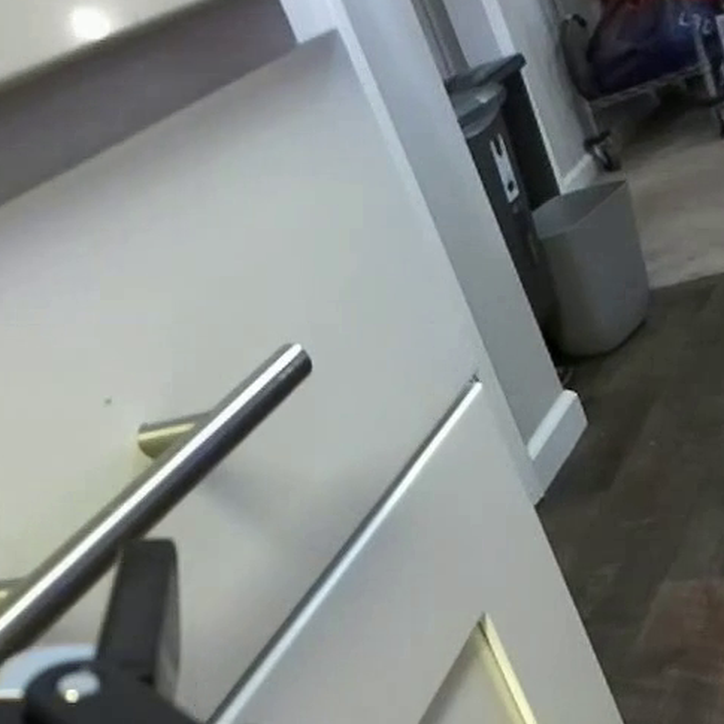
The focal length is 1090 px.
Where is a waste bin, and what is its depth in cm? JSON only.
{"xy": [588, 227], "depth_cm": 206.9}
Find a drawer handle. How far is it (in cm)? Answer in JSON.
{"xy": [18, 615], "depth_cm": 23.2}
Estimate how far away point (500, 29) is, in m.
2.59
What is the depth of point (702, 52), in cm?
295.7
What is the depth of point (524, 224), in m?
2.04
